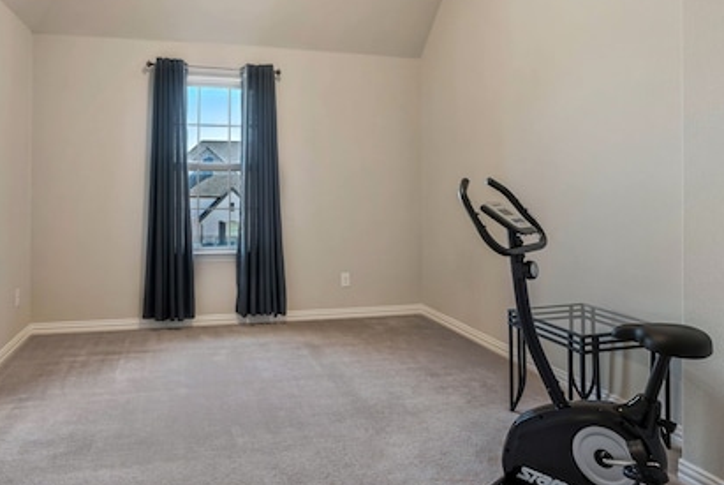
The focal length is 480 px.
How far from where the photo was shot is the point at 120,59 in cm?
350

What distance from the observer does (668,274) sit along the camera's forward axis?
7.54ft

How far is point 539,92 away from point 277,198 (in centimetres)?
208

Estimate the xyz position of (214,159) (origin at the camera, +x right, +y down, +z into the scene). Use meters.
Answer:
(-1.30, -0.72, 3.97)

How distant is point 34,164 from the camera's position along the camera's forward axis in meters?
3.35

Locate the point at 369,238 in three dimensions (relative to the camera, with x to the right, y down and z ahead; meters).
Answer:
(0.03, -0.05, 4.35)

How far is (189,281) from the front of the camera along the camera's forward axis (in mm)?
3722

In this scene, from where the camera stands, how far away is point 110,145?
3529 millimetres

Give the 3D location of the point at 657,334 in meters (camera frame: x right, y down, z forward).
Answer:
(0.91, 0.28, 1.68)

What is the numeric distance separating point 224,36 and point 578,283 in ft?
10.2

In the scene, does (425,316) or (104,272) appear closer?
(104,272)

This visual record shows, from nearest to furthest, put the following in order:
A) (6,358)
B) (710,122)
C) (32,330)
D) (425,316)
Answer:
(710,122) < (6,358) < (32,330) < (425,316)

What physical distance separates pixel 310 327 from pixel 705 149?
2882 mm

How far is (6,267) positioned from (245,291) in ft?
5.61

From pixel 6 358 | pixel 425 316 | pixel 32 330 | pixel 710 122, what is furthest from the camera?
pixel 425 316

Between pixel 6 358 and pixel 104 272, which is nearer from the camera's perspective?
pixel 6 358

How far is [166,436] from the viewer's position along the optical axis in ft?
6.90

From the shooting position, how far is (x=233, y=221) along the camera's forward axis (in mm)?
4091

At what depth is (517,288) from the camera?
1.95 meters

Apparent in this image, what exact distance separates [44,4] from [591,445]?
3986mm

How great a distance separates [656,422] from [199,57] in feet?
12.1

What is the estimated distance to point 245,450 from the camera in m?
2.03

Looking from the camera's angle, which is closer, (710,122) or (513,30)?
(710,122)
